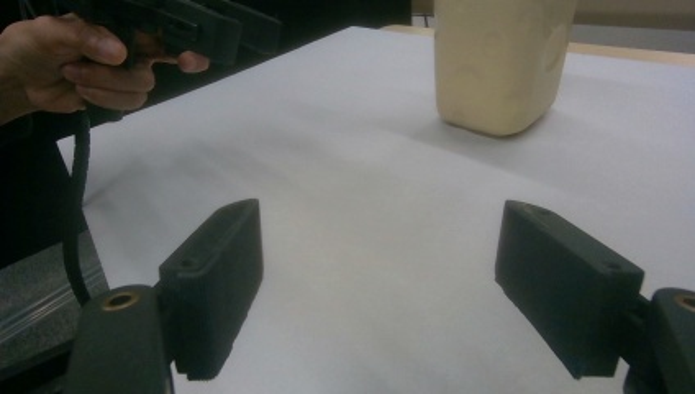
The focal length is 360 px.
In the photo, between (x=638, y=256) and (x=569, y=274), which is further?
(x=638, y=256)

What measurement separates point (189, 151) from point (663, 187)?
1.289ft

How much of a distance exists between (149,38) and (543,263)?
26.6cm

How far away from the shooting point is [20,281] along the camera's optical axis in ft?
4.448

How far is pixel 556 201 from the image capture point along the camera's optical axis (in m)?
0.232

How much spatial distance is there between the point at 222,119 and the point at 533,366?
38.6 cm

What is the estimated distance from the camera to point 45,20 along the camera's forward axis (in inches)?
8.46

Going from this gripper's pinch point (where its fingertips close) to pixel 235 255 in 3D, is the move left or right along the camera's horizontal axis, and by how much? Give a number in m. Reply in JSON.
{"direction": "left", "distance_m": 0.034}

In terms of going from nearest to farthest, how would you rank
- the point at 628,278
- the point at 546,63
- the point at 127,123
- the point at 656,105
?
the point at 628,278 → the point at 546,63 → the point at 656,105 → the point at 127,123

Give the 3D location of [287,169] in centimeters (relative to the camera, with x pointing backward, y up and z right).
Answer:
(-31.1, 2.4, -5.2)

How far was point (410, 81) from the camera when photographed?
1.379 ft

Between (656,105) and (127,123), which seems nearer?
(656,105)

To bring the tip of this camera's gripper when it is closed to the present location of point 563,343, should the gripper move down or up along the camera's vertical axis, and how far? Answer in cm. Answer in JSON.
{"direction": "down", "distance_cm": 2.3}

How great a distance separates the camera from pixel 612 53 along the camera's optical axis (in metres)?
0.444

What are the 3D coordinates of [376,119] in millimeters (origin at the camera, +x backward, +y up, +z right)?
(-360, 79, 30)

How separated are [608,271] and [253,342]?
16.9 cm

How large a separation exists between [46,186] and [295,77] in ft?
4.517

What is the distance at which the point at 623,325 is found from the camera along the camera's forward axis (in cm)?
6.3

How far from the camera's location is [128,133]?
1.391 ft

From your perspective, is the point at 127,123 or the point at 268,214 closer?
the point at 268,214

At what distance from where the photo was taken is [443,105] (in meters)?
0.315

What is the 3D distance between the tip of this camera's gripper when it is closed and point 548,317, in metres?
0.054

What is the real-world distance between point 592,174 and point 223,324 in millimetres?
264

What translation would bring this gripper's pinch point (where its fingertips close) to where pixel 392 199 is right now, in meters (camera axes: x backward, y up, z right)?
(-0.147, 0.005, 0.024)

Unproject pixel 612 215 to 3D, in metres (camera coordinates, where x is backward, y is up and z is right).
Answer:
(-0.215, -0.011, 0.161)

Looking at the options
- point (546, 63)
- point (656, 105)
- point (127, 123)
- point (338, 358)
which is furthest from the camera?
point (127, 123)

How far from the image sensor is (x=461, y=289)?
192mm
